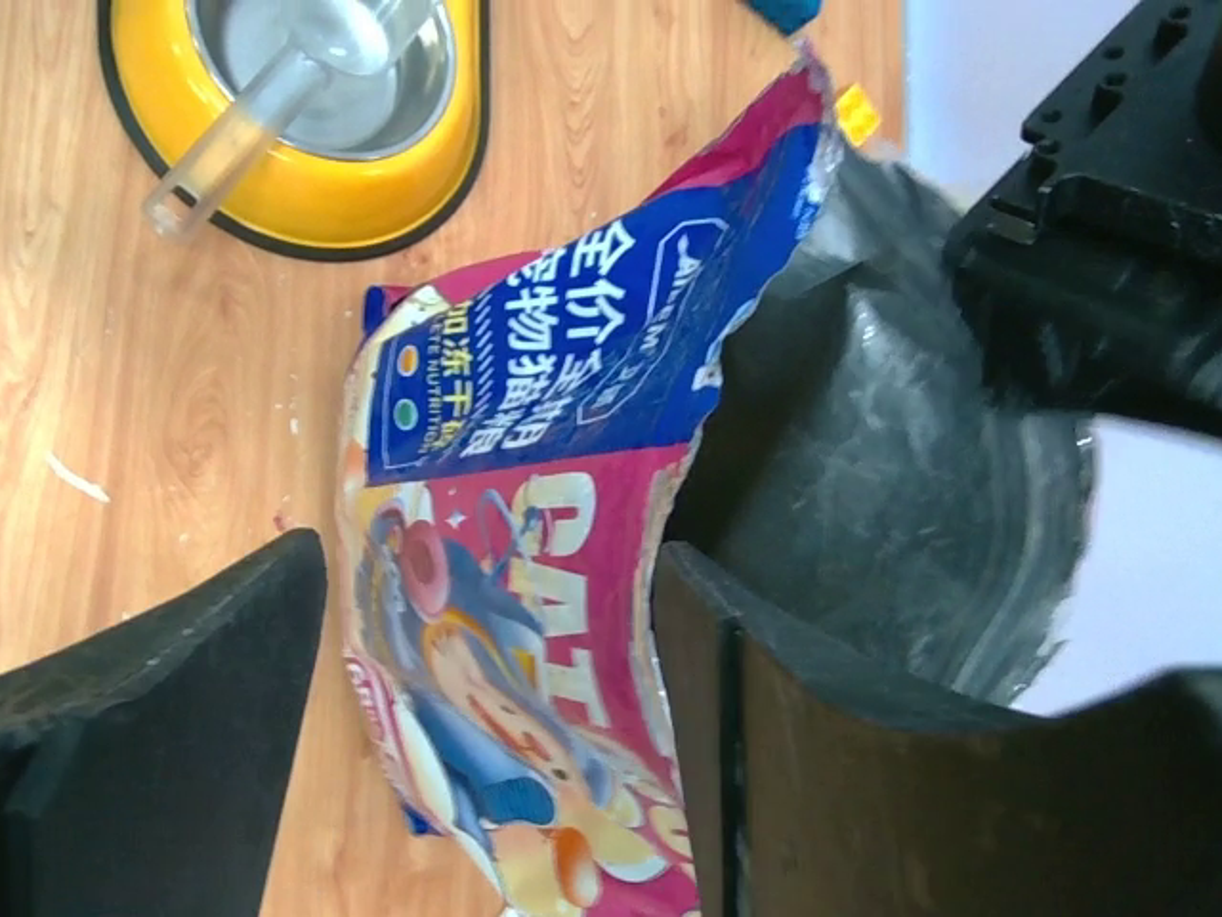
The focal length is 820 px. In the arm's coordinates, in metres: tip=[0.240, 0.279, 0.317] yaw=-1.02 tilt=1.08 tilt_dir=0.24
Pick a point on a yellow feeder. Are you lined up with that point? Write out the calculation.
Yellow feeder: pixel (361, 180)
Spot straight below the gripper: (215, 555)
Error right in the image ≈ 0.059 m
Error up in the image ≈ 0.193 m
Image right, in the arm's axes = (cos(yaw), sin(yaw)) = (cos(-1.02), sin(-1.02)) = (0.523, -0.852)
Image up, in the arm's axes = (-sin(yaw), cos(yaw)) = (0.852, 0.523)
Move = error right × image right + error up × image up = 0.059 × (0.523, -0.852) + 0.193 × (0.852, 0.523) = (0.195, 0.051) m
New position = tip + move = (0.240, 0.279) + (0.195, 0.051) = (0.435, 0.330) m
Distance to move = √(0.195² + 0.051²) = 0.202 m
Lined up (within 0.02 m)? 0.202 ≥ 0.02, so no
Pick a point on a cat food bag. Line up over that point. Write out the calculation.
Cat food bag: pixel (535, 381)
Spot straight below the gripper: (215, 555)
Error right in the image ≈ 0.055 m
Error up in the image ≈ 0.051 m
Image right, in the arm's axes = (cos(yaw), sin(yaw)) = (cos(-1.02), sin(-1.02)) = (0.523, -0.852)
Image up, in the arm's axes = (-sin(yaw), cos(yaw)) = (0.852, 0.523)
Move = error right × image right + error up × image up = 0.055 × (0.523, -0.852) + 0.051 × (0.852, 0.523) = (0.072, -0.020) m
New position = tip + move = (0.240, 0.279) + (0.072, -0.020) = (0.312, 0.259) m
Distance to move = √(0.072² + (-0.020)²) = 0.075 m
Already lined up (within 0.02 m)? 0.075 ≥ 0.02, so no
